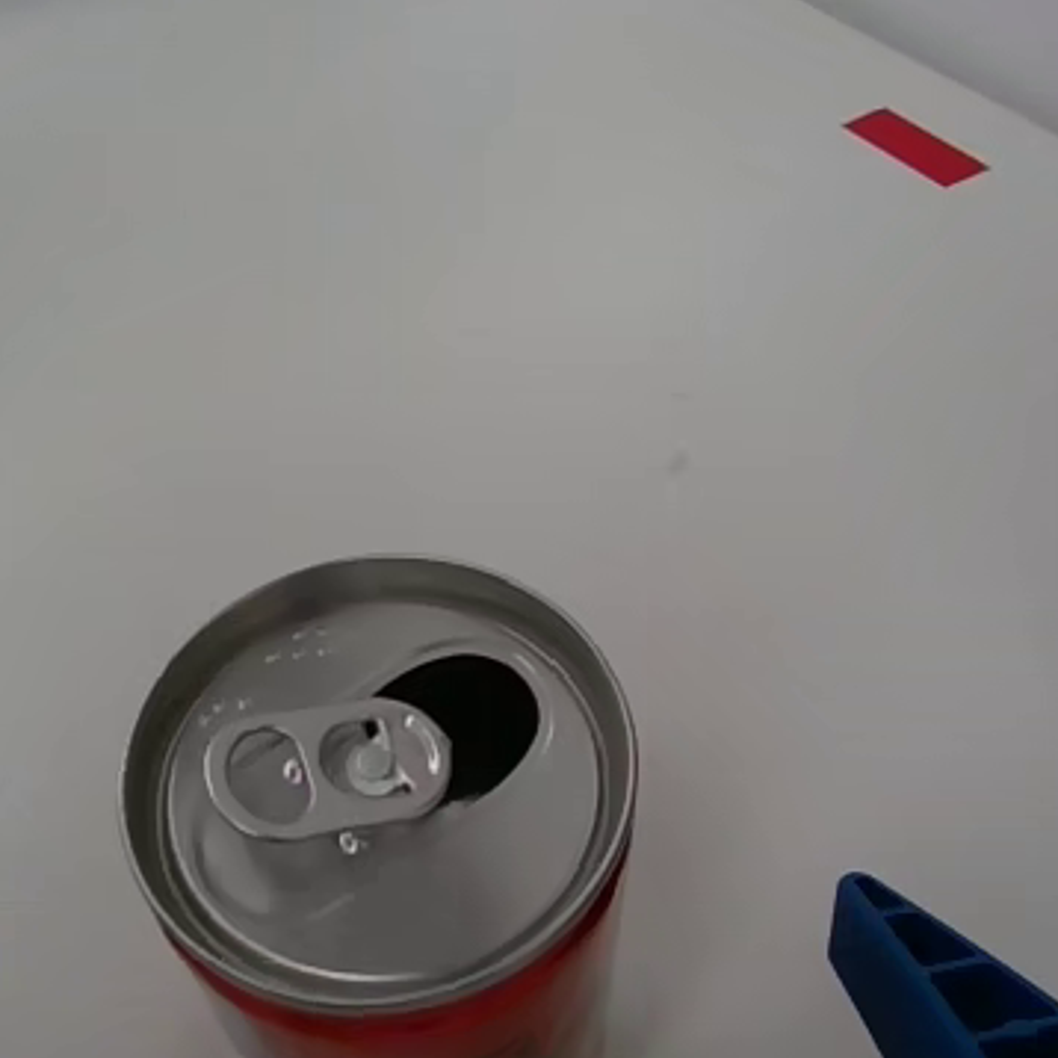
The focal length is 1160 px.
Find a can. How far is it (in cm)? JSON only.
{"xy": [403, 855], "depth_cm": 11.0}
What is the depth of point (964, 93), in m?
0.377
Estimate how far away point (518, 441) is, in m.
0.292
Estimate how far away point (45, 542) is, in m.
0.284
